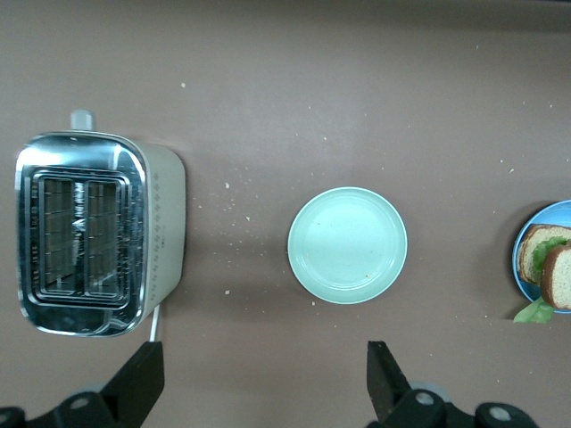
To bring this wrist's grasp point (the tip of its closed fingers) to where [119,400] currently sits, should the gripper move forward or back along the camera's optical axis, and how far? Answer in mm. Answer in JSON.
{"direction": "back", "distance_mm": 50}

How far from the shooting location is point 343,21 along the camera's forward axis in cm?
55.2

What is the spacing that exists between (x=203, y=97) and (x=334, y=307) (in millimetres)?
419

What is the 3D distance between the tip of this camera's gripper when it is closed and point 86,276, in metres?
0.344

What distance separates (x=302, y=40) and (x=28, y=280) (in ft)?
1.679

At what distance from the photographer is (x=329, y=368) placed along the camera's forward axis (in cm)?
62.2

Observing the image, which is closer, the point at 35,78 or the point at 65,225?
the point at 65,225

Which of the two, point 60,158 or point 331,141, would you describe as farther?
point 331,141

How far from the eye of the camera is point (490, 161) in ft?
1.918

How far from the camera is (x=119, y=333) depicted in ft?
1.392

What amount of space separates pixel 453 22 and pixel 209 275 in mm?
582

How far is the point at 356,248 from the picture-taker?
591 mm

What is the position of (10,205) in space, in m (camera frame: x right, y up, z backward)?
(-0.470, 0.021, -0.578)

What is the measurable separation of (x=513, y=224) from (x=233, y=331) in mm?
526

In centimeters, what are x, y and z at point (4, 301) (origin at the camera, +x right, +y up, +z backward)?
(-49.5, -14.7, -59.9)

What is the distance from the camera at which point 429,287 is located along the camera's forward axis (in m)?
0.608

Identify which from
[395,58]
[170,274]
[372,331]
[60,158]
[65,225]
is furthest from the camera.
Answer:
[372,331]

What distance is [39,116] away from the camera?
0.561 metres

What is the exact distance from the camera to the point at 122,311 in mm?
418

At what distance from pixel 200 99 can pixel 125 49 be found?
0.142 m

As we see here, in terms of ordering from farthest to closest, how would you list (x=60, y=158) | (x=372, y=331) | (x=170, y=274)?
(x=372, y=331) > (x=170, y=274) > (x=60, y=158)

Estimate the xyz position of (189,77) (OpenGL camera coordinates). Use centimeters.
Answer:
(-16.0, 22.9, -55.9)

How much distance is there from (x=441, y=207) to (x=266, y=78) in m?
0.365

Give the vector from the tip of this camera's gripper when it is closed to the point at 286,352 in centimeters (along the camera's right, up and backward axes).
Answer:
(0.8, -17.9, -45.3)

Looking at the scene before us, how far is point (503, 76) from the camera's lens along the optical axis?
567 millimetres

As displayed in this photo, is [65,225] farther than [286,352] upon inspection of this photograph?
No

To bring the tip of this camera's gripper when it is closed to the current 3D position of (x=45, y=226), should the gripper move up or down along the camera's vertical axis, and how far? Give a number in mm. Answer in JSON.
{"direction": "up", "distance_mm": 53}
